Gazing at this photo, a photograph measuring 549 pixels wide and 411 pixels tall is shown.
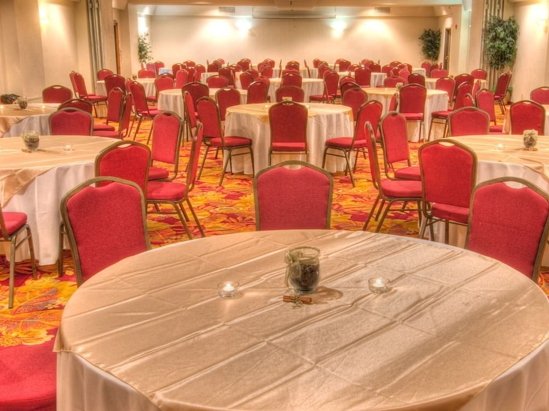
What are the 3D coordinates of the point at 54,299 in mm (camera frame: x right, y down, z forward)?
(-1489, 633, 4424)

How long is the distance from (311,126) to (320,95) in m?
6.47

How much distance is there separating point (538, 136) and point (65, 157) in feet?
13.9

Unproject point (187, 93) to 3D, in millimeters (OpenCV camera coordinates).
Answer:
(-1277, -1647, 9470)

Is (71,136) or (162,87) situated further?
(162,87)

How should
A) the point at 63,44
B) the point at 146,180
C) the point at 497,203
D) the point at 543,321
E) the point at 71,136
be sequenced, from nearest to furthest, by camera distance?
the point at 543,321 → the point at 497,203 → the point at 146,180 → the point at 71,136 → the point at 63,44

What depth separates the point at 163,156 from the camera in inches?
225

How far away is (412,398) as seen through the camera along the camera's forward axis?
157cm

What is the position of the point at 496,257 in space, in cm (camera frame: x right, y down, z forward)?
(108, 25, 309)

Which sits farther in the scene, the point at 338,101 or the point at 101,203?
the point at 338,101

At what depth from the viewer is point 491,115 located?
1010 centimetres

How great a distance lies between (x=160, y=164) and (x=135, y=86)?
230cm

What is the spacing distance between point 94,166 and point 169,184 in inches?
41.5

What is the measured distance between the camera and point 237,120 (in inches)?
306

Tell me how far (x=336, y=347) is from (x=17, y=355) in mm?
1336

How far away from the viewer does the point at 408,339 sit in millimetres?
1879

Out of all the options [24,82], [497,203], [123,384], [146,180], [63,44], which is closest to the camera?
[123,384]

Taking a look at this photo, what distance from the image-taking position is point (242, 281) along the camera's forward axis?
238 cm

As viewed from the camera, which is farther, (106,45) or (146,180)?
(106,45)

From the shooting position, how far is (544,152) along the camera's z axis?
4.91m

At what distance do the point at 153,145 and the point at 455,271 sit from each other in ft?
12.2

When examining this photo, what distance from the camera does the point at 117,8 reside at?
66.6ft

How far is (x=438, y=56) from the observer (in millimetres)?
23236
